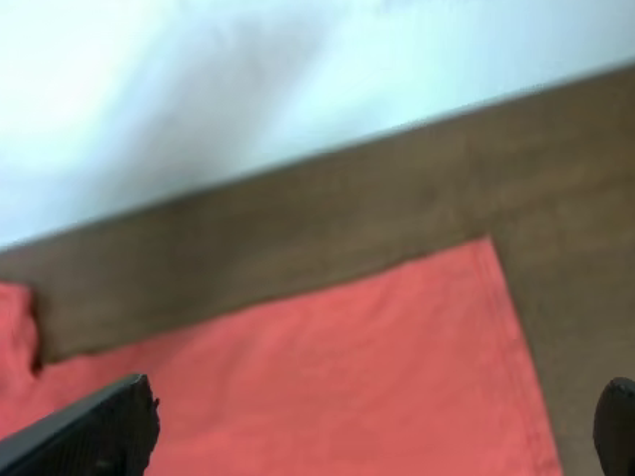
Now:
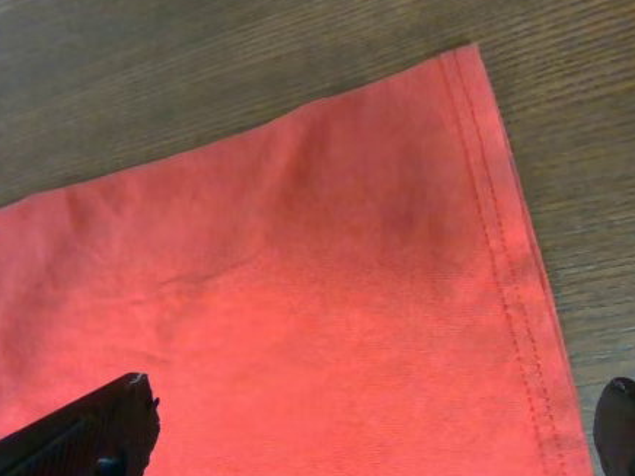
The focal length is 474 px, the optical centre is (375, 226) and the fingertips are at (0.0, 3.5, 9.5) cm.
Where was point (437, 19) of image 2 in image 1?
[470, 223]
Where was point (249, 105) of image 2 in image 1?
[372, 261]
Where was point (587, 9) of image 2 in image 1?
[543, 223]
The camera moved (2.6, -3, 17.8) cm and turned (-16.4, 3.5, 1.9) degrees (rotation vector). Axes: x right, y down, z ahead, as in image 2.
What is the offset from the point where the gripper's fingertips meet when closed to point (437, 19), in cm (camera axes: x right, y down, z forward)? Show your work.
In image 1: (470, 223)
Lens distortion: small
Without the rotation = (470, 223) rotated by (16.4, -3.5, -1.9) degrees = (441, 81)
Shift in y = 81 - 19 = 62 px
Pixels from centre = 81 - 226 = -145 px
Depth = (focal length * move down - pixels from centre * move ahead) / shift = (474 * (-3) - (-145) * 17.8) / 62 = (-1422 - (-2581)) / 62 = 1159 / 62 = 18.7 cm
Right of the camera = (x - centre x) * depth / focal length = (437 - 375) * 18.7 / 474 = 2.4 cm
Down from the camera = (y - centre y) * depth / focal length = (19 - 226) * 18.7 / 474 = -8.2 cm
From the fingertips = (right, down, depth) - fingertips = (2.4, -8.2, 18.7) - (0.0, 3.5, 9.5) = (2.4, -11.7, 9.2) cm
Between the fingers? no
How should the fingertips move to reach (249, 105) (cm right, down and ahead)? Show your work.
In image 1: (372, 261)
Lens distortion: small
Without the rotation = (372, 261) rotated by (16.4, -3.5, -1.9) degrees = (341, 124)
Shift in x = 341 - 249 = 92 px
Pixels from centre = 341 - 375 = -34 px
Depth = (focal length * move right - pixels from centre * move ahead) / shift = (474 * 2.6 - (-34) * 17.8) / 92 = (1232.4 - (-605.2)) / 92 = 1837.6 / 92 = 20.0 cm
Right of the camera = (x - centre x) * depth / focal length = (249 - 375) * 20.0 / 474 = -5.3 cm
Down from the camera = (y - centre y) * depth / focal length = (105 - 226) * 20.0 / 474 = -5.1 cm
From the fingertips = (right, down, depth) - fingertips = (-5.3, -5.1, 20.0) - (0.0, 3.5, 9.5) = (-5.3, -8.6, 10.5) cm
Between the fingers? no
